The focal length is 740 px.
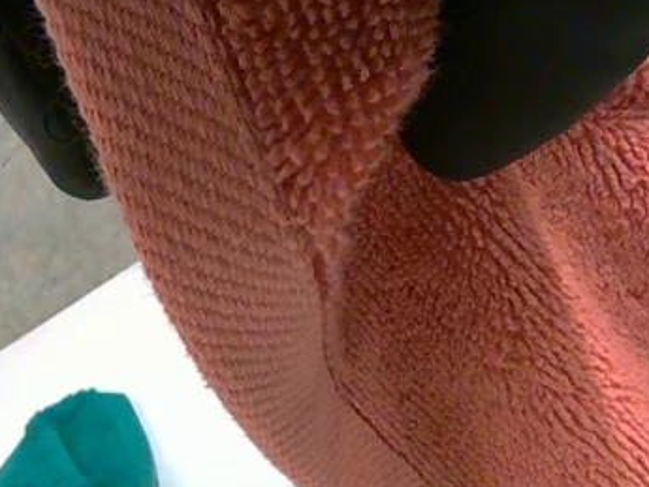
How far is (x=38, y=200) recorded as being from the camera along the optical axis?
2.122ft

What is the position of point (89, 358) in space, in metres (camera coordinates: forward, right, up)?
(0.585, -0.188, -0.092)

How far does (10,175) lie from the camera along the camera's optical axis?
63.0 cm

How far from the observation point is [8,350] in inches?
26.40

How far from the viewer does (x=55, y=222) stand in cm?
66.0

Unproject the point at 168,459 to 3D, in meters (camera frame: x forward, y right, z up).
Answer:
(0.438, -0.093, -0.127)

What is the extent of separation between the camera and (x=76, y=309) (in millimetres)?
676

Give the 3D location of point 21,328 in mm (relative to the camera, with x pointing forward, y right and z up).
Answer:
(680, -285, -80)

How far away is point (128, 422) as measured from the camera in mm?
461

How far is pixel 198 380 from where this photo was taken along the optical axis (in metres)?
0.49

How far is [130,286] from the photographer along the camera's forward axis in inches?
26.12

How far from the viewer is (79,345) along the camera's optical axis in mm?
612
